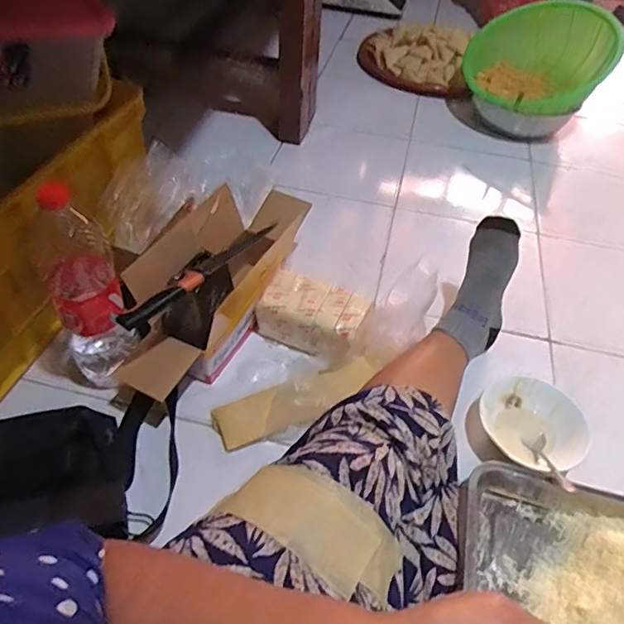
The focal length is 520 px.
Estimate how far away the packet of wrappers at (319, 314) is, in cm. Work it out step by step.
Opposite edges: (260, 298), (355, 333)
True span ≈ 16.1 cm
Span in the image = √((355 - 260)² + (333 - 298)²) = 101 px
Depth = focal length × true span / span in the image = 520 × 16.1 / 101 = 82.9 cm
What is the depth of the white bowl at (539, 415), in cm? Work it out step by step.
Opposite edges: (481, 424), (587, 424)
True span ≈ 14.8 cm
Span in the image = 587 - 481 = 106 px
Depth = focal length × true span / span in the image = 520 × 14.8 / 106 = 72.6 cm
